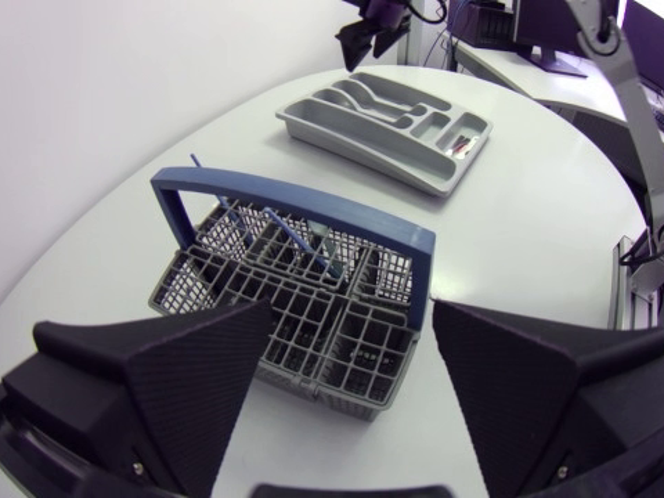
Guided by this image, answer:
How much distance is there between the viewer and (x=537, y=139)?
0.578 m

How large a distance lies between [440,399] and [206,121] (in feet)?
2.428

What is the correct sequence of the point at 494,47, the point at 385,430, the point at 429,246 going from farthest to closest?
1. the point at 494,47
2. the point at 385,430
3. the point at 429,246

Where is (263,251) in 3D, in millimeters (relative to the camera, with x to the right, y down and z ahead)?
(-62, 2, 277)

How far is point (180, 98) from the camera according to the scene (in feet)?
1.928

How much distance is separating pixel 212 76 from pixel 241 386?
2.436 ft

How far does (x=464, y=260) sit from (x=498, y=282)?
5.7 cm

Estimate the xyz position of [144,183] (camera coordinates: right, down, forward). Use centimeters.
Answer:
(-37.9, -12.4, 54.1)

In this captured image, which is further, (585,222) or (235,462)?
(585,222)

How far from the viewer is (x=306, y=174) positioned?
52.0cm

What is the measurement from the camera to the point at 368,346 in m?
0.216

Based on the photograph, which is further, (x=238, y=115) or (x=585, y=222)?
(x=238, y=115)

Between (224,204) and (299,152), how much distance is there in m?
0.295

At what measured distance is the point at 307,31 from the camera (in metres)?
0.765

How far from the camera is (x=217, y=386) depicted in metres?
0.071

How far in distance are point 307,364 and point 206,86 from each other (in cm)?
67.7

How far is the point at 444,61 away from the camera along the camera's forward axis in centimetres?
128.0

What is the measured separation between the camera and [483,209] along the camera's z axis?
44.9 cm

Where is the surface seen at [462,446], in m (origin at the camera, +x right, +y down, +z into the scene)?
(0.128, 0.205, 0.254)

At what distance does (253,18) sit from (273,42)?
0.100 meters

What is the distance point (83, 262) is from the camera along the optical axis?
426mm

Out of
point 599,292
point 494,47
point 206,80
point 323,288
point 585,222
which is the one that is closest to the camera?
point 323,288

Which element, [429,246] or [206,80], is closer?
[429,246]
